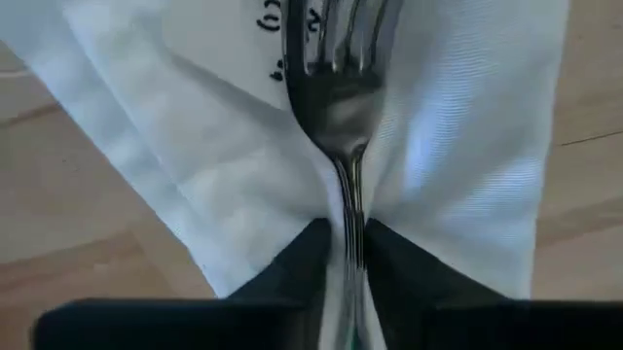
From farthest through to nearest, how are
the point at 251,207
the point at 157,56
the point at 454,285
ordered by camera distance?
the point at 251,207 > the point at 157,56 > the point at 454,285

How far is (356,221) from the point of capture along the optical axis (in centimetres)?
9.9

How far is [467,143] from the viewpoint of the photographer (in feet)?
0.299

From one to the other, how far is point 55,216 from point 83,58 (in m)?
0.060

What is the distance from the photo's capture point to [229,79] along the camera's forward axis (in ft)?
0.279

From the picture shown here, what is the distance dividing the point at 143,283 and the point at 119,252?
0.056 ft

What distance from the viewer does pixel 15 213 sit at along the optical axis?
0.108 metres

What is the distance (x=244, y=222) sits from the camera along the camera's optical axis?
0.106m

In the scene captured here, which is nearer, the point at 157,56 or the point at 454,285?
the point at 454,285

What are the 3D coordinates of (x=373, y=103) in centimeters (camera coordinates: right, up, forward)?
(1.6, 2.0, 8.7)

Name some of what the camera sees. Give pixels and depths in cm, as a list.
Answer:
- silver fork (336, 87): 8.4 cm

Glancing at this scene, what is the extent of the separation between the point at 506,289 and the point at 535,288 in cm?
2.2

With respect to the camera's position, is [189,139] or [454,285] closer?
[454,285]

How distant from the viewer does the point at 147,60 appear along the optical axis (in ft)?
0.270

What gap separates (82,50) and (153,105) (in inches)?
0.83

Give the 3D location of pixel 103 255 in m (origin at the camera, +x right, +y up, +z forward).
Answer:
(-0.079, -0.029, 0.118)

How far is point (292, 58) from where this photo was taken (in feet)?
0.268

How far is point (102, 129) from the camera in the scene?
92 mm
